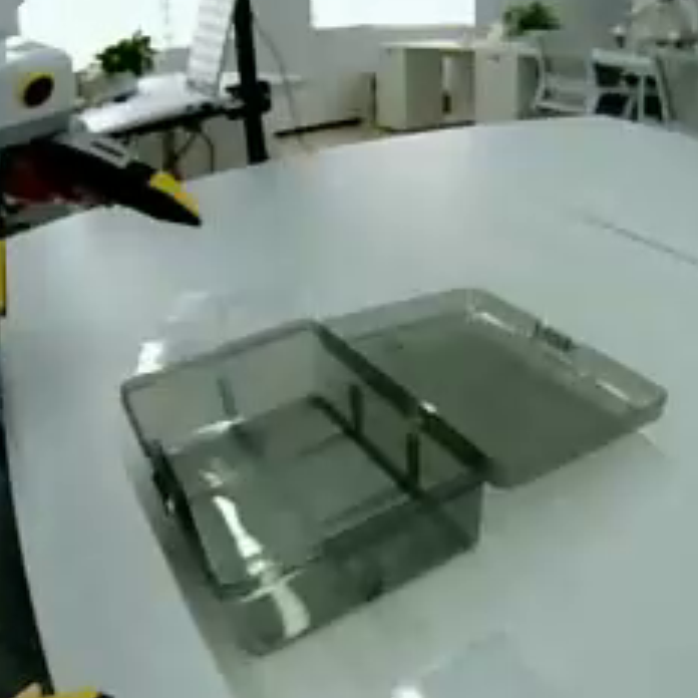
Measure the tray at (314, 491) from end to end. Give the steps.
True size: about 12.8 cm
Edges: (182, 524), (418, 403)
Size in pixels = sqrt((418 - 182)^2 + (524 - 403)^2) = 265 px
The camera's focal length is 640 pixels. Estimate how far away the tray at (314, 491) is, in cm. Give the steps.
Distance = focal length * true size / size in pixels = 640 * 12.8 / 265 = 30.9 cm
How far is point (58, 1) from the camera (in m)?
3.188
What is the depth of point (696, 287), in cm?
50.2
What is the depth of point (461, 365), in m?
0.353
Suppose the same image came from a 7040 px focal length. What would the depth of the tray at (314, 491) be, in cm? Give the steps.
Distance = focal length * true size / size in pixels = 7040 * 12.8 / 265 = 340.0 cm
